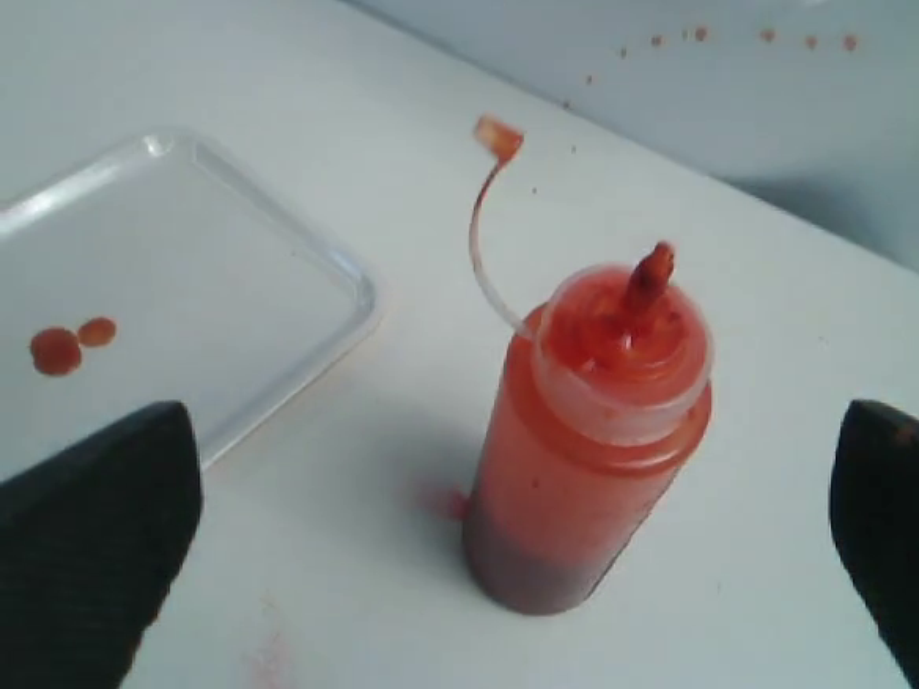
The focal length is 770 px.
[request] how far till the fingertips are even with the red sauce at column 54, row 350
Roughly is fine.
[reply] In the gripper's forward direction, the gap from the tips to the red sauce at column 54, row 350 measures 25 centimeters.
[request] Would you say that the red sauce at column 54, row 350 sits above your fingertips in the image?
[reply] Yes.
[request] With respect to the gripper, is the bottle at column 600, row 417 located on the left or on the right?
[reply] To bring the tool in line with the bottle at column 600, row 417, nudge it right.
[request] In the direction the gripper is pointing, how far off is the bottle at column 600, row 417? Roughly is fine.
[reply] Depth-wise, along the approach, the bottle at column 600, row 417 lies in front of the fingers by 10 centimeters.
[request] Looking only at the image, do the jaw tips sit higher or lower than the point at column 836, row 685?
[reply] In the image, the jaw tips appear higher than the point at column 836, row 685.
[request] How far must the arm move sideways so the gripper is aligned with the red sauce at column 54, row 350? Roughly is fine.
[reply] The side offset from the fingertips to the red sauce at column 54, row 350 works out to 22 centimeters left.
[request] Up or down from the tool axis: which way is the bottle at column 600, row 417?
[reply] To aim directly at the bottle at column 600, row 417, the end effector must shift, in its own frame, down.
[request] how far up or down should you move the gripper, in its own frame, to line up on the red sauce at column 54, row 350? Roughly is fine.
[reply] The gripper's vertical error to the red sauce at column 54, row 350, expressed in its own frame, is 10 centimeters down.
